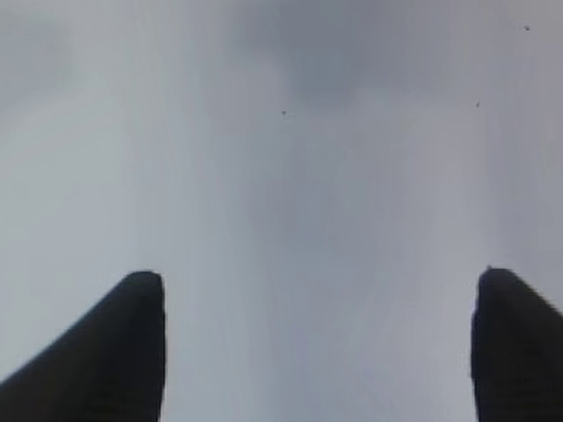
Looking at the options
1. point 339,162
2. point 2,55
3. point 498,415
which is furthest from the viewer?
point 339,162

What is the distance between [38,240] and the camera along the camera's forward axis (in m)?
0.277

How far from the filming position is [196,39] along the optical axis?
27.7cm

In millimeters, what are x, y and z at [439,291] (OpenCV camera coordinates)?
(68, 34, 308)

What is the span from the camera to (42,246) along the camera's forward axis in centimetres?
27.7

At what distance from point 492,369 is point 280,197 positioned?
0.607 feet

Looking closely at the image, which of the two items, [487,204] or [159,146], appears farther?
[487,204]

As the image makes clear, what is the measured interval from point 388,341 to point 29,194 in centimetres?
15.6

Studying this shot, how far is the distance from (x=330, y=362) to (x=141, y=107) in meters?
0.130

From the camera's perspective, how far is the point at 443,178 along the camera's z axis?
0.993 ft

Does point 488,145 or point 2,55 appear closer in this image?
point 2,55

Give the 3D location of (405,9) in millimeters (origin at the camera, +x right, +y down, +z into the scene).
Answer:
(52, -85, 291)

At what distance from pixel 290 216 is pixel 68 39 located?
0.362 ft

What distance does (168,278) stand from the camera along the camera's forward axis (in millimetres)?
287

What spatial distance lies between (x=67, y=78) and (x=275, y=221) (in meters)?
0.099

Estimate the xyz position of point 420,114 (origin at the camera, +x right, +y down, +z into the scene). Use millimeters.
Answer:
(59, -41, 297)

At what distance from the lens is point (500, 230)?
310 mm

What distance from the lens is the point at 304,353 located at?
301mm

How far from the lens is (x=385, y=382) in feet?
1.012

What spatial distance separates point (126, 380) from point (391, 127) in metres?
0.214

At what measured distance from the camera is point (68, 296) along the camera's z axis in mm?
281

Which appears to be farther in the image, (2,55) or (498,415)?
(2,55)

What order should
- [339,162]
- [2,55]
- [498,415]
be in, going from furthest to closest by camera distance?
[339,162]
[2,55]
[498,415]
